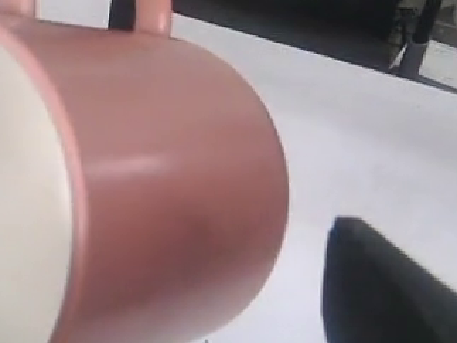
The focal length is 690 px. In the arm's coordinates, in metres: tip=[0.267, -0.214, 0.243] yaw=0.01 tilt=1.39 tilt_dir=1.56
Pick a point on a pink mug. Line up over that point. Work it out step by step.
Pink mug: pixel (164, 182)
Spot straight below the gripper: (139, 298)
Offset right in the image: about 0.003 m
Offset up in the image: about 0.018 m
Image right, in the arm's axes = (cos(yaw), sin(yaw)) = (cos(0.01), sin(0.01)) = (1.000, 0.010)
Image up, in the arm's axes = (-sin(yaw), cos(yaw)) = (-0.010, 1.000)
Move = offset right * image right + offset up * image up = 0.003 * (1.000, 0.010) + 0.018 * (-0.010, 1.000) = (0.003, 0.018) m
New position = tip + move = (0.267, -0.214) + (0.003, 0.018) = (0.270, -0.196) m
Distance to move = sqrt(0.003^2 + 0.018^2) = 0.018 m
Lined up before the move (within 0.02 m)? 0.018 < 0.02, so yes
